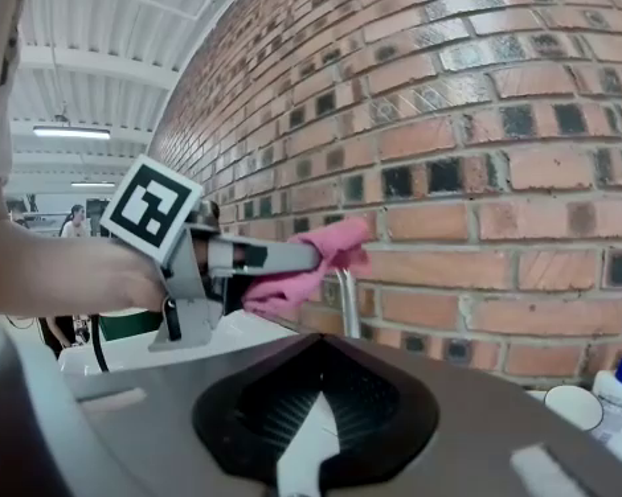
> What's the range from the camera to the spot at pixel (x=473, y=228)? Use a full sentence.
Seen from the camera, the spot at pixel (x=473, y=228) lies at a depth of 20.5 centimetres.
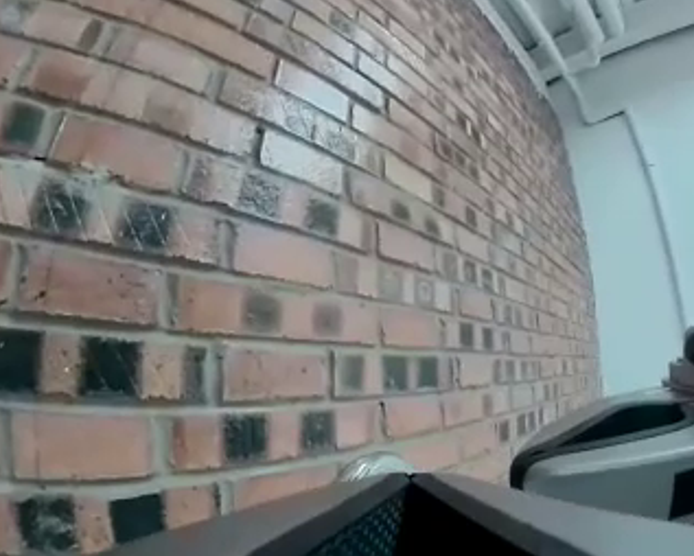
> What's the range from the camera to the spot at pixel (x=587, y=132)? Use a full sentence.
Seen from the camera, the spot at pixel (x=587, y=132) lies at a depth of 134.3 centimetres.
